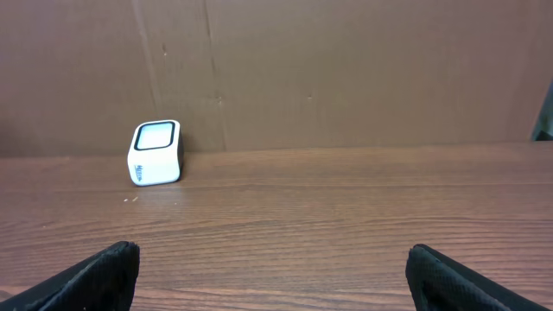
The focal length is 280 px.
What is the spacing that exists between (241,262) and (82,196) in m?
0.35

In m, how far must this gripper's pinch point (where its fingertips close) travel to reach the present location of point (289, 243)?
0.28

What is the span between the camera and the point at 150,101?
0.62 m

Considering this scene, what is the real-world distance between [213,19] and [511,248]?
58.1 centimetres

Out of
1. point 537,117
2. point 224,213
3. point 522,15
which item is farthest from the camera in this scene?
point 537,117

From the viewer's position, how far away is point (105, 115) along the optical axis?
2.115ft

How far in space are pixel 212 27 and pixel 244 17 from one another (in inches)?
2.65

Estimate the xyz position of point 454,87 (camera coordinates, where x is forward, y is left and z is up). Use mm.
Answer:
(553, -360, 133)

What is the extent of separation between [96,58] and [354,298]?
0.65 metres

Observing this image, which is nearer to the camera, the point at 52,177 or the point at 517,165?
the point at 517,165

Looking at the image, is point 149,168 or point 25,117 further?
point 25,117

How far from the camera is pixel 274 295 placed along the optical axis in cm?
29.3

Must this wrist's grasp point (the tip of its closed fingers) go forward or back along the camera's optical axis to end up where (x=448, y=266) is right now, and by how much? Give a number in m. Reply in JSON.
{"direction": "back", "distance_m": 0.021}

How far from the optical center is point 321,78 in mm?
566

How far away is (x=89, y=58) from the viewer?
591 millimetres

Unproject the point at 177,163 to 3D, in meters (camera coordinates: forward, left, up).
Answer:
(0.512, 0.176, -0.017)

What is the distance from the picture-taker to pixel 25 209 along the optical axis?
1.561 feet

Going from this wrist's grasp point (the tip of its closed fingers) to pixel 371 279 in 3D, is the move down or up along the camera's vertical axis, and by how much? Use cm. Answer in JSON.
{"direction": "down", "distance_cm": 10.1}

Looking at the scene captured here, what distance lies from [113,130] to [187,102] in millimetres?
205

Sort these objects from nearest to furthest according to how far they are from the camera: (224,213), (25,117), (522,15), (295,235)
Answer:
(295,235) → (224,213) → (522,15) → (25,117)

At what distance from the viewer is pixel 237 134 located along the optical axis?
0.64 m

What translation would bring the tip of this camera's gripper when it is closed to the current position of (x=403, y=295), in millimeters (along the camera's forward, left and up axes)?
(188, -131, -108)

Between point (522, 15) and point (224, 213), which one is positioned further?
point (522, 15)

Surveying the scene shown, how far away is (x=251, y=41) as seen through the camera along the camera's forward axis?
0.55 meters

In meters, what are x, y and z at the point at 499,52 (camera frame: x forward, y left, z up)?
(0.518, -0.422, 0.191)

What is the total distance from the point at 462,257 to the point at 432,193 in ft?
0.46

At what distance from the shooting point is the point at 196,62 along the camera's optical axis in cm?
57.5
